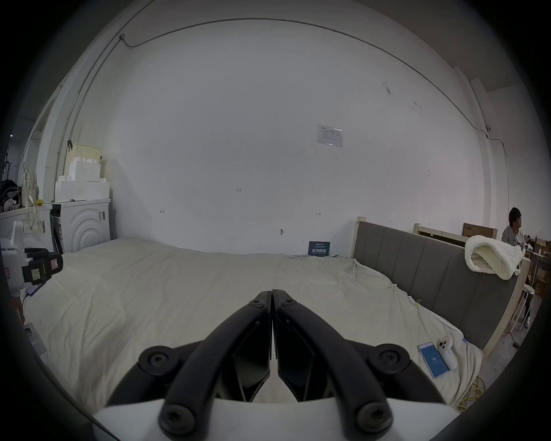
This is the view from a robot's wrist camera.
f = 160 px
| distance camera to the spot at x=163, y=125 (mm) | 1010 |
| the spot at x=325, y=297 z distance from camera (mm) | 619 |
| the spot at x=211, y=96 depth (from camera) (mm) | 1009 |
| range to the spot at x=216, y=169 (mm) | 1104 |
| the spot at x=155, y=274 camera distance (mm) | 632 |
